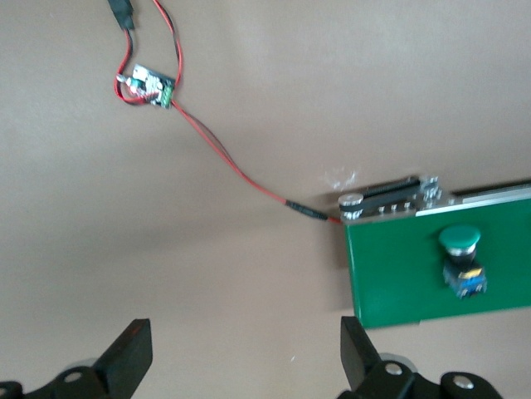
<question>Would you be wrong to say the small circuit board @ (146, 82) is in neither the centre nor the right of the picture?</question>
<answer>no</answer>
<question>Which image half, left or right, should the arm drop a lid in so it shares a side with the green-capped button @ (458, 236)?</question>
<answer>right</answer>
